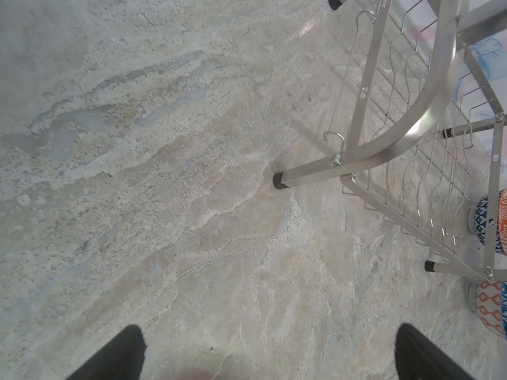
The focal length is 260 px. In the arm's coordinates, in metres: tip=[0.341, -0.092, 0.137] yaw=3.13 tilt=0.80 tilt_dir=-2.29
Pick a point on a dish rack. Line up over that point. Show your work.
Dish rack: pixel (426, 196)
Spot straight below the gripper: (174, 277)
Gap right in the picture ≈ 0.395 m
Gap up in the picture ≈ 0.075 m
Picture right, in the arm's axes = (cos(yaw), sin(yaw)) = (cos(3.13), sin(3.13)) = (-1.000, 0.012)
Picture up, in the arm's axes = (-sin(yaw), cos(yaw)) = (-0.012, -1.000)
Move = gap right × picture right + gap up × picture up = 0.395 × (-1.000, 0.012) + 0.075 × (-0.012, -1.000) = (-0.396, -0.070) m
Target = tip + move = (0.341, -0.092) + (-0.396, -0.070) = (-0.055, -0.162) m
Distance to move = √((-0.396)² + (-0.070)²) = 0.402 m
Already lined up (within 0.02 m)? 0.402 ≥ 0.02, so no
